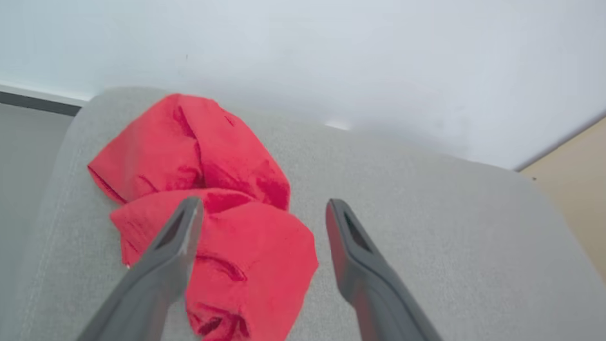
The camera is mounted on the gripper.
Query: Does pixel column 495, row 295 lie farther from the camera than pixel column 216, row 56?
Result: No
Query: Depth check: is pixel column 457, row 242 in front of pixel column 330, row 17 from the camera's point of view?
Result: Yes
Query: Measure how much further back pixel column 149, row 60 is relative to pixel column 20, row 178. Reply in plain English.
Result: My estimate is 4.7 in.
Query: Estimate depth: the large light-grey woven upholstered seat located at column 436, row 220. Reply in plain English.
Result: It's about 20.0 in away.
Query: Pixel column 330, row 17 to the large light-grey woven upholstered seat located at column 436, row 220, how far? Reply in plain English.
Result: 15.8 in or so.
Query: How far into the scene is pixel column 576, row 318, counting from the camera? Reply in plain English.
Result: I'd estimate 19.7 in.
